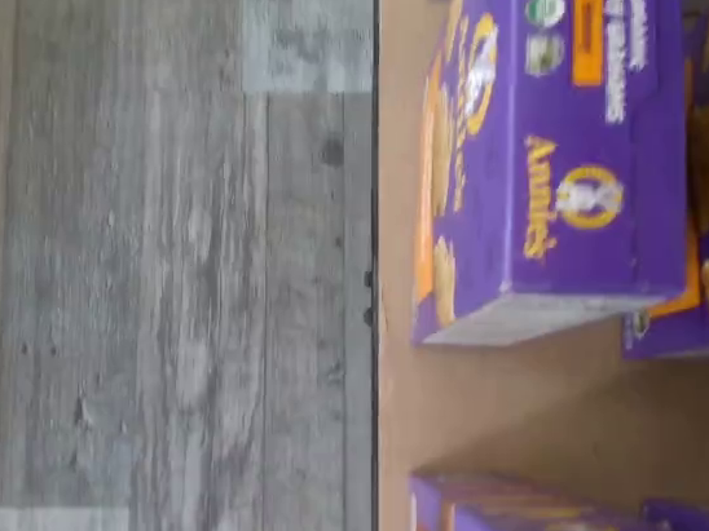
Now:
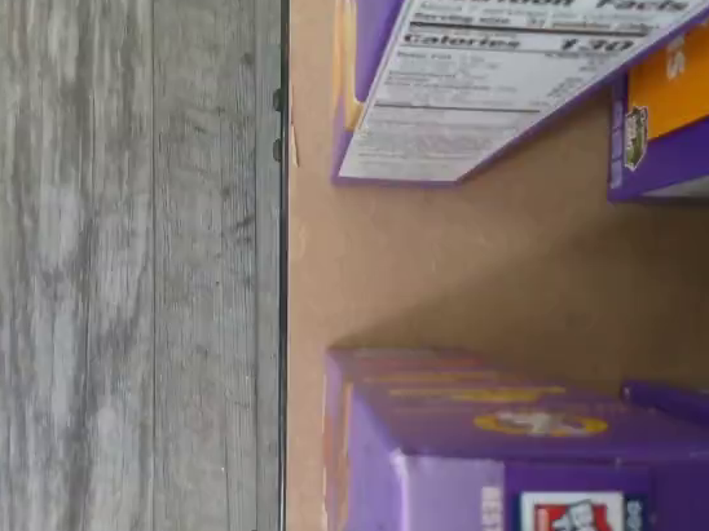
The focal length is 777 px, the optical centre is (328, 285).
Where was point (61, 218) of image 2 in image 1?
[193, 367]
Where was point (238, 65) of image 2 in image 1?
[331, 247]
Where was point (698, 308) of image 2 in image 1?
[700, 443]
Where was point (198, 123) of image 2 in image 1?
[300, 291]
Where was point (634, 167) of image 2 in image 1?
[641, 335]
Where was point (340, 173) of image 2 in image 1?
[424, 341]
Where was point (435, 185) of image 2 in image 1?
[491, 347]
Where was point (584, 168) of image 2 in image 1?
[604, 334]
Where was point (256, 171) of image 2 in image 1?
[345, 328]
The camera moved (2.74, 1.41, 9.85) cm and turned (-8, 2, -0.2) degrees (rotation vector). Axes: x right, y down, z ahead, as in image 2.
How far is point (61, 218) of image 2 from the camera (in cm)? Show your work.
Match in image 1: (193, 367)
Lens distortion: small
With the camera's turn undone = (193, 367) rotated by (8, -2, 0.2) degrees = (165, 258)
Parallax in x = 165 - 61 = 104 px
Pixels from centre = 165 - 328 = -163 px
Depth = (focal length * move right - pixels from centre * move ahead) / parallax = (777 * 2.74 - (-163) * 9.85) / 104 = (2128.98 - (-1605.55)) / 104 = 3734.53 / 104 = 35.9 cm
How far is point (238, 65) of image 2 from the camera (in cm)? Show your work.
Match in image 1: (331, 247)
Lens distortion: small
With the camera's turn undone = (331, 247) rotated by (8, -2, 0.2) degrees = (304, 137)
Parallax in y = 137 - 65 = 72 px
Pixels from centre = 137 - 285 = -148 px
Depth = (focal length * move down - pixels from centre * move ahead) / parallax = (777 * 1.41 - (-148) * 9.85) / 72 = (1095.57 - (-1457.8)) / 72 = 2553.37 / 72 = 35.5 cm
